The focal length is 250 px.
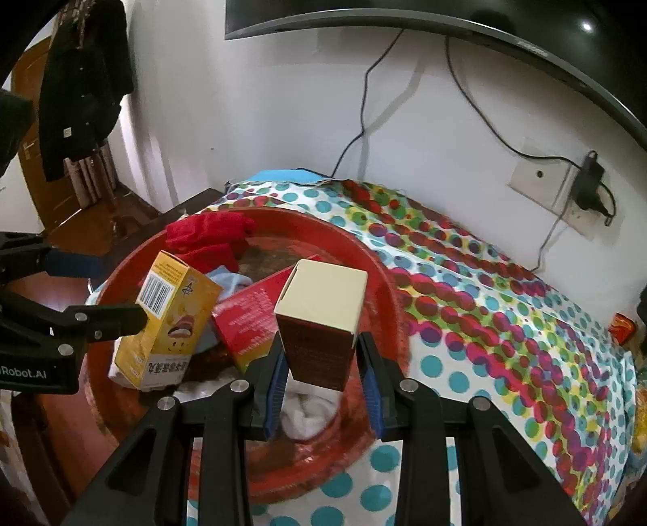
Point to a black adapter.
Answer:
(586,182)

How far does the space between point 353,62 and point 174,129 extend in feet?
2.52

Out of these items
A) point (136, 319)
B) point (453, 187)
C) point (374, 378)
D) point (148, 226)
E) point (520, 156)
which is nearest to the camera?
point (374, 378)

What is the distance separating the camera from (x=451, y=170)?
1.071 feet

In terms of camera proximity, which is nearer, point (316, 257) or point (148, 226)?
point (316, 257)

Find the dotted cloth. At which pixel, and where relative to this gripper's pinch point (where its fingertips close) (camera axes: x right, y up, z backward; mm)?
(485,323), offset (195, -23, -120)

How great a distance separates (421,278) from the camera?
296mm

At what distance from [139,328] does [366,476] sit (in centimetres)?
19.1

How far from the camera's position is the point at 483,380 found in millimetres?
200

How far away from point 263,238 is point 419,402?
298 mm

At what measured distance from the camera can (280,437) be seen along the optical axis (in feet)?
0.54

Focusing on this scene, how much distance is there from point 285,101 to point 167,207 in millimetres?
1094

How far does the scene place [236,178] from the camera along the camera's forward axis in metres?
0.65

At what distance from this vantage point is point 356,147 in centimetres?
40.2

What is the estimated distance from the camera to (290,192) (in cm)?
38.0

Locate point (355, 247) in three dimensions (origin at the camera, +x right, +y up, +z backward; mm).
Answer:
(37, 30, -274)

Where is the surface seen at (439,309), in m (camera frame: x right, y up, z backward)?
(0.134, -0.040, -0.263)

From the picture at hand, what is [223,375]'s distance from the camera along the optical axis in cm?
19.4

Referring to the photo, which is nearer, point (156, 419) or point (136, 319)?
point (156, 419)
